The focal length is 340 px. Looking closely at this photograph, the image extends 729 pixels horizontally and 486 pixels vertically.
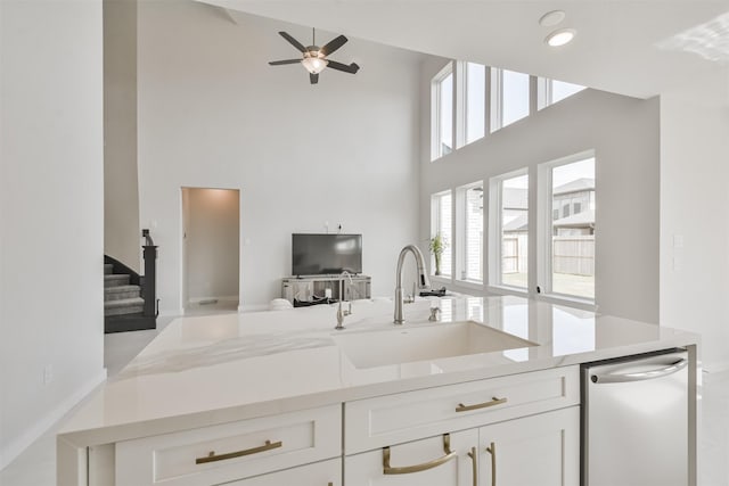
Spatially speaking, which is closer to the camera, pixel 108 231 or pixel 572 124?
pixel 572 124

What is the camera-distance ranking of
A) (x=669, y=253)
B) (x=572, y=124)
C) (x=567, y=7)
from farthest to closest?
(x=572, y=124)
(x=669, y=253)
(x=567, y=7)

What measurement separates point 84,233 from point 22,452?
1.57 meters

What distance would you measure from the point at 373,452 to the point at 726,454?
244 cm

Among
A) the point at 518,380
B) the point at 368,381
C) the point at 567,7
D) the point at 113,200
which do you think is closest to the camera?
the point at 368,381

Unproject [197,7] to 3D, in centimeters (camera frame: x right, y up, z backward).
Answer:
(-303, 428, -625)

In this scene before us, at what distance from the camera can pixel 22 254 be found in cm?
212

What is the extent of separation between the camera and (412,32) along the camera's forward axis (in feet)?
6.84

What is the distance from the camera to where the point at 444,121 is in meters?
6.97

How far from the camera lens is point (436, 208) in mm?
7246

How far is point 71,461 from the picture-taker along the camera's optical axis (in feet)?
2.27

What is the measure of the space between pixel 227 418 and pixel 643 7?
104 inches

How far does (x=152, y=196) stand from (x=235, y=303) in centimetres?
257

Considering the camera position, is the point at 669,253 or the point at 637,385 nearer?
the point at 637,385

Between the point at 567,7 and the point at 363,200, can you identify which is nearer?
the point at 567,7

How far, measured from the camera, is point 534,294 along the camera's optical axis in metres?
4.42

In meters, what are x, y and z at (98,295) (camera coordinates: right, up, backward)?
(-2.42, -0.48, -3.14)

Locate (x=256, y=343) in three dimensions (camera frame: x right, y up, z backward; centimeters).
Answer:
(-39, -37, -126)

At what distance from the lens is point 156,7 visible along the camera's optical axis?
6.14 m

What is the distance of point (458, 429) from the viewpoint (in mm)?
1014

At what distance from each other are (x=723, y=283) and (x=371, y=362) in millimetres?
3894

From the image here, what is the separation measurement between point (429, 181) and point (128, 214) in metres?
5.69

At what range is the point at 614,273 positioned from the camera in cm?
342
